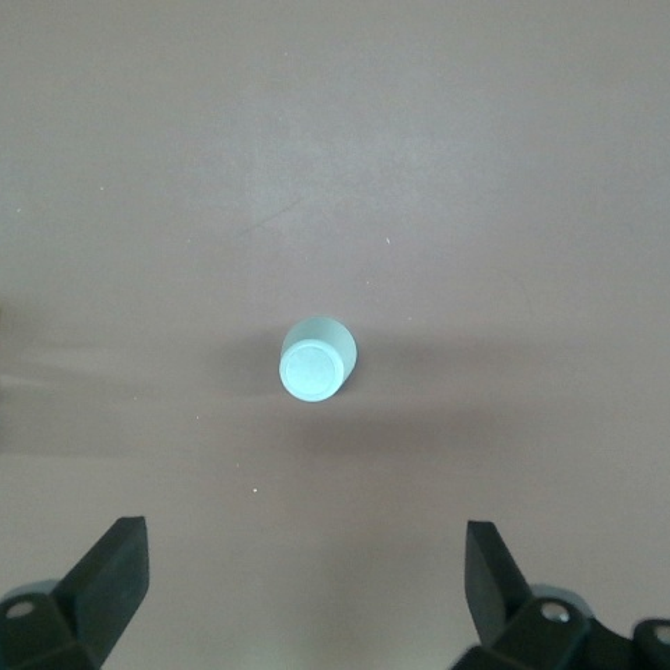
Going 70 centimetres along the direction the fingers point: short of the light blue cup near 318,362 still? Format: JSON Answer: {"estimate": false}
